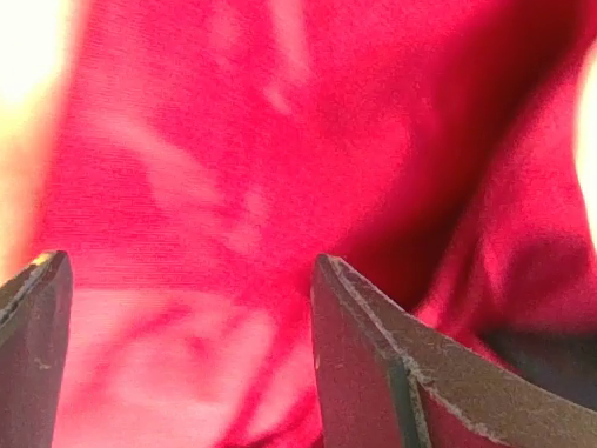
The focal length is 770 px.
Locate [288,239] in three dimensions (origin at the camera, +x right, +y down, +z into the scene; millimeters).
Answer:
(-3, 4, 211)

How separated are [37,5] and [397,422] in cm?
9.4

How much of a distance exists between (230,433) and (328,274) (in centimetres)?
10.9

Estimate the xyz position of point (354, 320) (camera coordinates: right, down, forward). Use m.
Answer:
(0.007, 0.014, 0.112)

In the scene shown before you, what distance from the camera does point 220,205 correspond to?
18.6 cm

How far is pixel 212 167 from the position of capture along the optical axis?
0.179 meters

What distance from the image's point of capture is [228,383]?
220mm

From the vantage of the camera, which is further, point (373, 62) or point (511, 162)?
point (511, 162)

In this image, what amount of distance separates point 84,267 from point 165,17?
0.190 ft

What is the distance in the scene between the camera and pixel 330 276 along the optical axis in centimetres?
13.4

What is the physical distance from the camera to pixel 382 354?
98 mm

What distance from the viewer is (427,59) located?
0.220m

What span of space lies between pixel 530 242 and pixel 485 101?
0.066 metres

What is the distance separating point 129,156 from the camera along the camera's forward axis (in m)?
0.161

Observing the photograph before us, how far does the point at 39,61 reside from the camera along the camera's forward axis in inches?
5.38

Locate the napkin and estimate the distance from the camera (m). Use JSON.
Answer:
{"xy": [315, 62], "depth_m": 0.190}

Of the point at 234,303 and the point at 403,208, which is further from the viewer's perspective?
the point at 403,208

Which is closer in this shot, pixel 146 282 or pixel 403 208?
pixel 146 282
